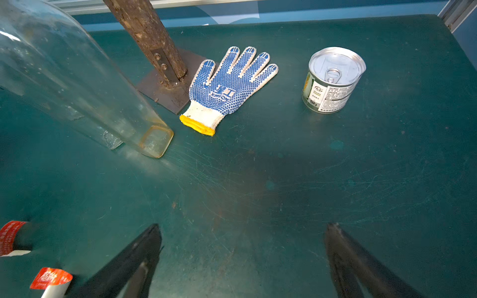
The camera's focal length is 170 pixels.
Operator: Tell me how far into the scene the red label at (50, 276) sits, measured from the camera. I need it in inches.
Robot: It's about 8.3 inches away.
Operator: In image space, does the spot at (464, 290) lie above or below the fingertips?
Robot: The spot at (464, 290) appears below the fingertips in the picture.
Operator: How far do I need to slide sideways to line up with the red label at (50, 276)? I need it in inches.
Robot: Should be 9.3 inches to the left.
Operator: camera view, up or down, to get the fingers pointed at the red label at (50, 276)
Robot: Head down to aim at the red label at (50, 276).
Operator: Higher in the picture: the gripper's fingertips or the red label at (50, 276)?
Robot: In the picture, the gripper's fingertips appear higher than the red label at (50, 276).
